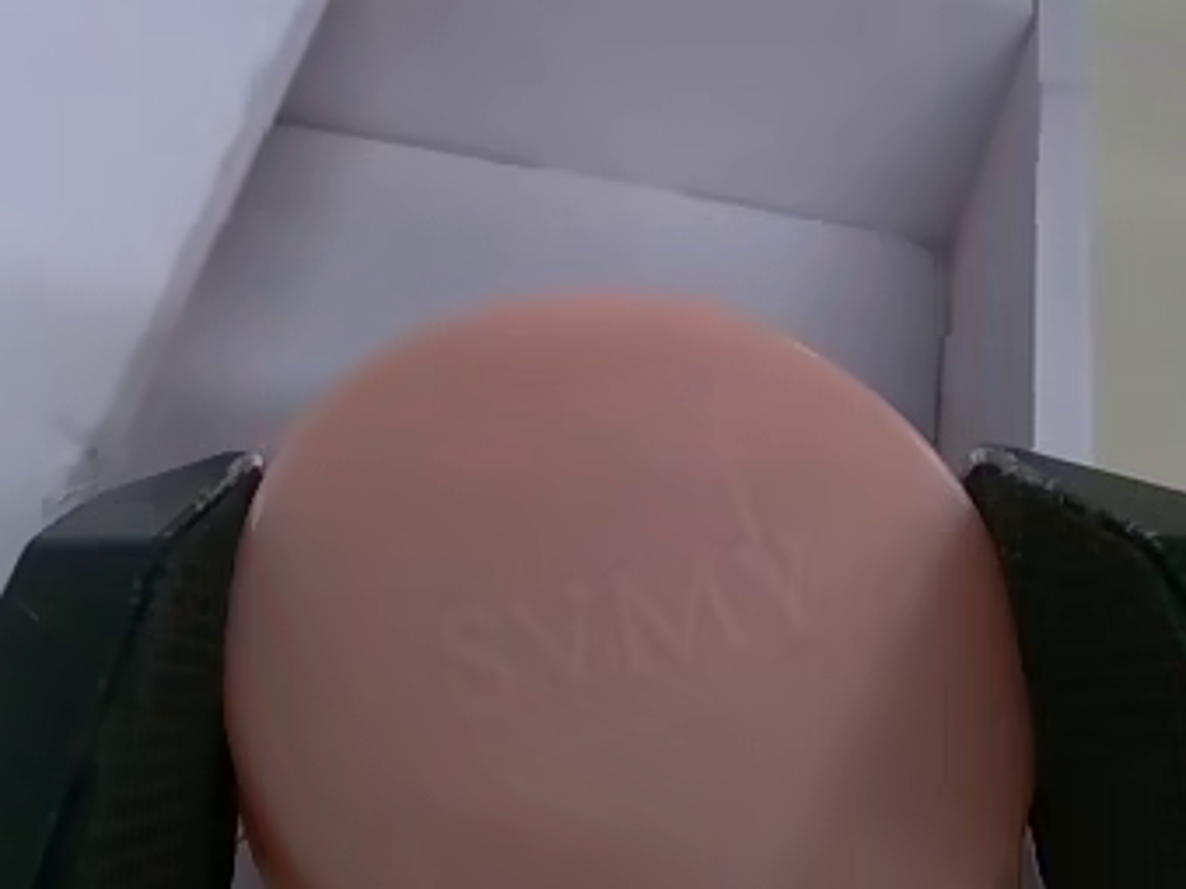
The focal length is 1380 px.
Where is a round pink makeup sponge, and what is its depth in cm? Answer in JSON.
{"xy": [624, 705], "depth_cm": 8.6}
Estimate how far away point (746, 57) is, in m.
0.172
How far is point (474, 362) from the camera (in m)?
0.098
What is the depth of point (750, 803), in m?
0.083
